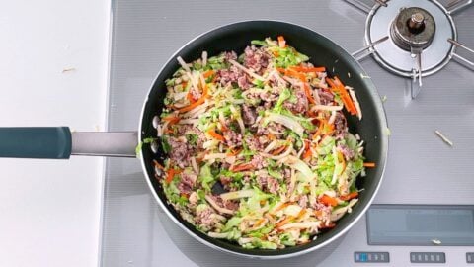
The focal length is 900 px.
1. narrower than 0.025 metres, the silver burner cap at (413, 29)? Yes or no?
no
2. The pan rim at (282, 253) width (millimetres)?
266
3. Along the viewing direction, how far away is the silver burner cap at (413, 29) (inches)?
40.3
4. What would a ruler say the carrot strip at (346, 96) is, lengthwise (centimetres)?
4.7
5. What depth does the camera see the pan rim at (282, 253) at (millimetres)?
926
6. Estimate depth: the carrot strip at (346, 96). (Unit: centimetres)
100.1
